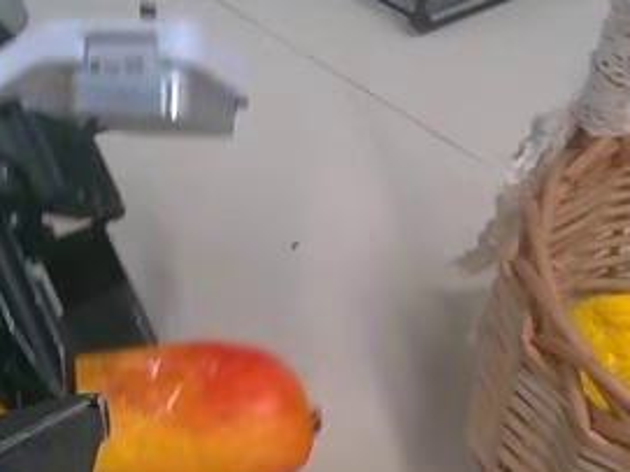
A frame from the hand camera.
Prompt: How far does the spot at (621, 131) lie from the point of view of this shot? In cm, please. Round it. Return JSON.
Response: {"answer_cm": 32}

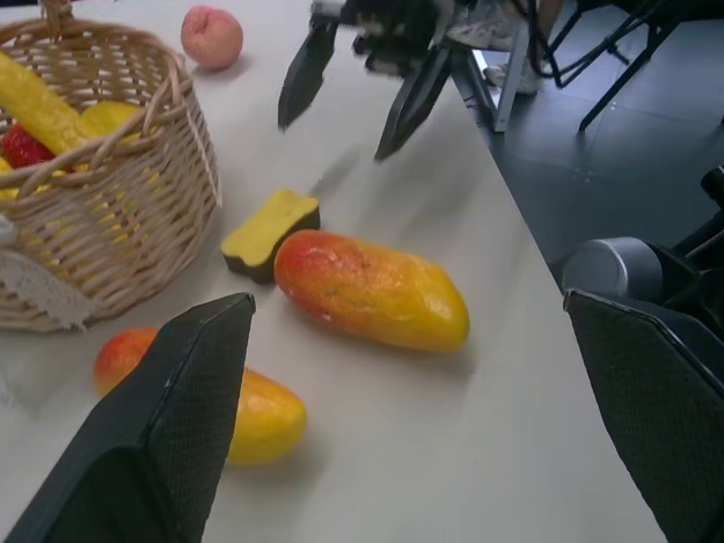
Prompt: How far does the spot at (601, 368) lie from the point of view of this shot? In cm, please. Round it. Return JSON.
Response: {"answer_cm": 9}

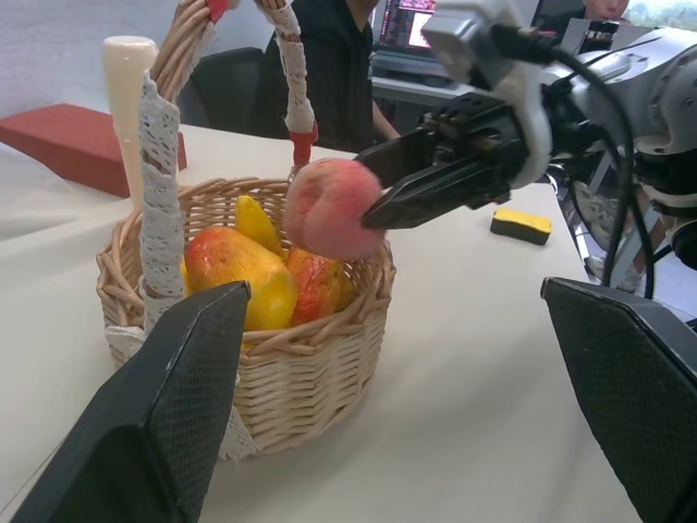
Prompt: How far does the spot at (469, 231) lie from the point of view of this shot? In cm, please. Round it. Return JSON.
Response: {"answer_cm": 56}

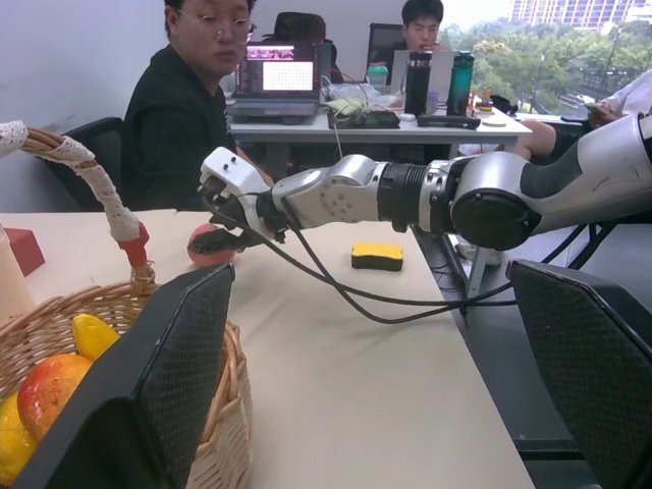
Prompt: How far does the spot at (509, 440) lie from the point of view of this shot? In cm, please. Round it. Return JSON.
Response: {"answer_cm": 33}

